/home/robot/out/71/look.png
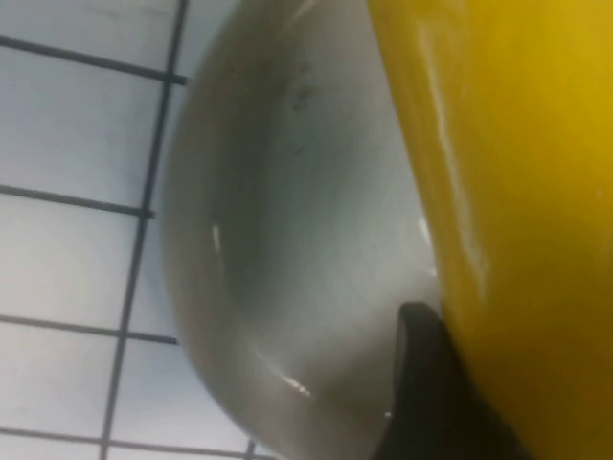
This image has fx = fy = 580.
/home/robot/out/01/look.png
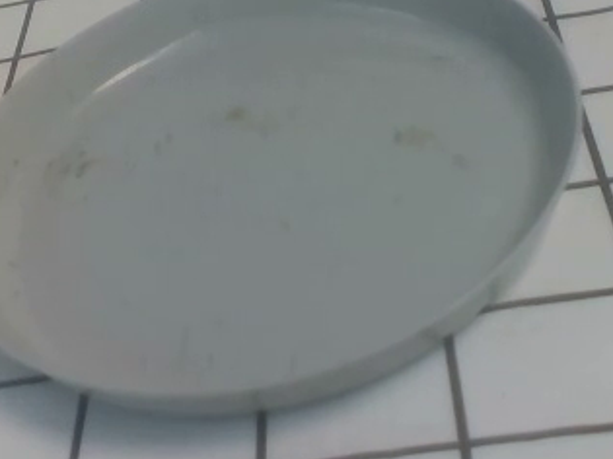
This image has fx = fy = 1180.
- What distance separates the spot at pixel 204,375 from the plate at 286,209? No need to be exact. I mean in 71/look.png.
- 55 mm
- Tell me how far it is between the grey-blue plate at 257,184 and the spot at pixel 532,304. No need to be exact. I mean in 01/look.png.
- 96 mm
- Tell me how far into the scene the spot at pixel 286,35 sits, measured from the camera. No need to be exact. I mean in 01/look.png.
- 408 mm
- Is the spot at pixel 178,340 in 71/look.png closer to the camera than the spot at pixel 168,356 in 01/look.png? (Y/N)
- Y
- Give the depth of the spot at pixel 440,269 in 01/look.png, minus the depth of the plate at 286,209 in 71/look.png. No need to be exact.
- 144 mm
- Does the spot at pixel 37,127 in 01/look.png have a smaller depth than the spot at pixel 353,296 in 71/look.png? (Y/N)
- N
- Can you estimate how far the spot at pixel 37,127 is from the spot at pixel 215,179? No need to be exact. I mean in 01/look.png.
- 69 mm
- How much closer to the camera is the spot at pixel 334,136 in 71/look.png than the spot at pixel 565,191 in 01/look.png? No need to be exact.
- 164 mm
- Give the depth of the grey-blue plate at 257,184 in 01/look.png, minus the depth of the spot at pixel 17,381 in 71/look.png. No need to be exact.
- 175 mm
